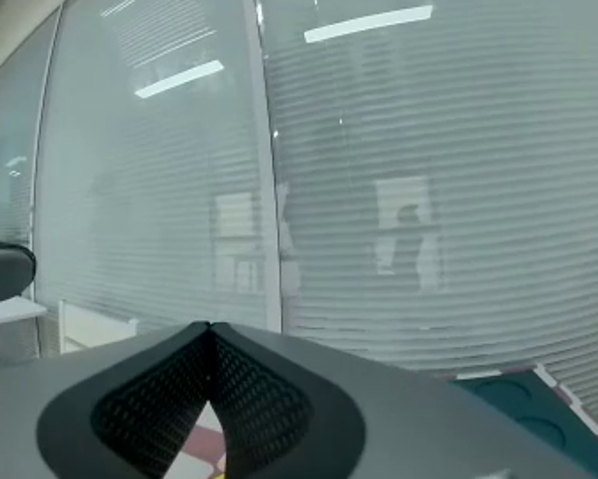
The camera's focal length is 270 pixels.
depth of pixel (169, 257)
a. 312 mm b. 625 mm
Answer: b. 625 mm
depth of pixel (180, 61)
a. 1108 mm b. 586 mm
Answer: b. 586 mm
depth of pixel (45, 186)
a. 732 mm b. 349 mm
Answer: a. 732 mm
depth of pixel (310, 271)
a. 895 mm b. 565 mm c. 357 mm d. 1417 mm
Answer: b. 565 mm
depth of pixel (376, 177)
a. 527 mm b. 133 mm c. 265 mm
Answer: a. 527 mm
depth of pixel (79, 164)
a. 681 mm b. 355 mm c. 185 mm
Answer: a. 681 mm
